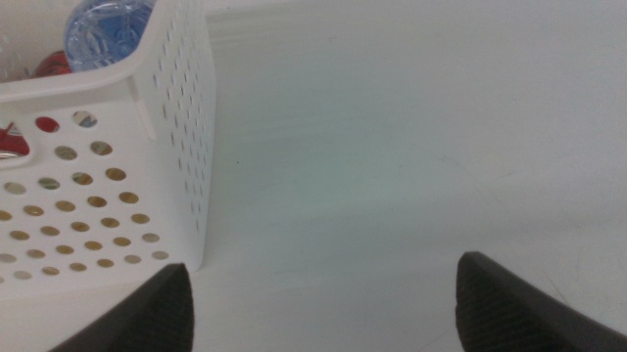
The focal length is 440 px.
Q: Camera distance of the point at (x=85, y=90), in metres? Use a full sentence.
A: In this image, the depth of the point at (x=85, y=90) is roughly 0.174m.
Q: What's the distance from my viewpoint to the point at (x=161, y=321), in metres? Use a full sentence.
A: Along the camera's viewing axis, the point at (x=161, y=321) is 0.096m out.
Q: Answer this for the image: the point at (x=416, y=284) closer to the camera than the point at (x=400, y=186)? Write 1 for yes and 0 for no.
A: 1
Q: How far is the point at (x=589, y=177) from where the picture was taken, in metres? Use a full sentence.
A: The point at (x=589, y=177) sits 0.297m from the camera.
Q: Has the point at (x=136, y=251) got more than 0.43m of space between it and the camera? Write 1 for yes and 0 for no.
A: 0
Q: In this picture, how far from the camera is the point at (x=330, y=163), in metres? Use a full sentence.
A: In camera coordinates, the point at (x=330, y=163) has a depth of 0.338m.
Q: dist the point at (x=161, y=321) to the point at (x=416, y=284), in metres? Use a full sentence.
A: The point at (x=161, y=321) and the point at (x=416, y=284) are 0.179m apart.
